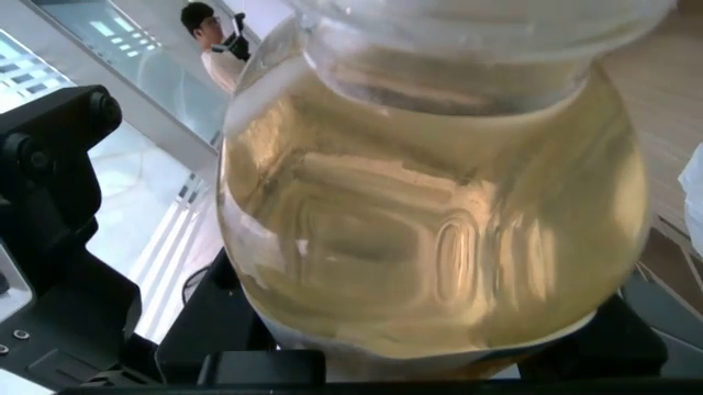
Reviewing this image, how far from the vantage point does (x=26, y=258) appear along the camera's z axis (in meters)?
0.163

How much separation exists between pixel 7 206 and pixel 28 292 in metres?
0.049

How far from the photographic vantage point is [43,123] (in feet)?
0.526

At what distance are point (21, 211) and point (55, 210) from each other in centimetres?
1.9

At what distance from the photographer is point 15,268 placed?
0.159m

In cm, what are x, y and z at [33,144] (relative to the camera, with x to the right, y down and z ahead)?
(-13.6, -2.2, 15.2)

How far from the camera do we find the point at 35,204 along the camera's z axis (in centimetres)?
16.0

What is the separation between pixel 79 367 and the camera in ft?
0.643

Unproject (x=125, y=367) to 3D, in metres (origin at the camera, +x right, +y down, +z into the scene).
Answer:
(-0.131, 0.101, 0.207)

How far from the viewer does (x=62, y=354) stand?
7.47 inches

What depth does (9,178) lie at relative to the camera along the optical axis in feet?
0.472

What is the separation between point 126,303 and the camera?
21.7 centimetres

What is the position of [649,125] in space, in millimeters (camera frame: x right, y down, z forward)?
(495, -117, 583)

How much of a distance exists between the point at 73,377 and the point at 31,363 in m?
0.022

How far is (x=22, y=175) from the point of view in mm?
148
